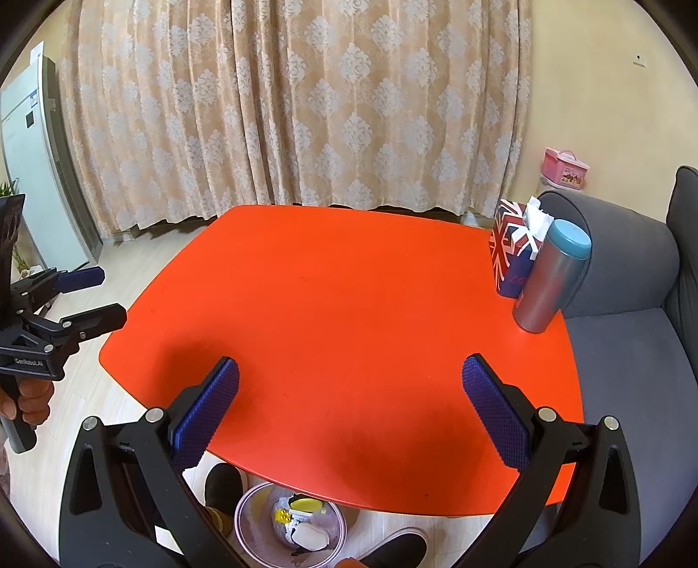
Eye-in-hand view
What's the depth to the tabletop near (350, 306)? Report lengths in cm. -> 38.2
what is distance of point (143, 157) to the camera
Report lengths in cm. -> 105.9
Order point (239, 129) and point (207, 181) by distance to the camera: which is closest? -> point (239, 129)
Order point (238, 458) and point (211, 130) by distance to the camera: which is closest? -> point (238, 458)
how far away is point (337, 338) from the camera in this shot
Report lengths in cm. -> 33.9
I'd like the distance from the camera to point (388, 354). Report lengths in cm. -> 31.9
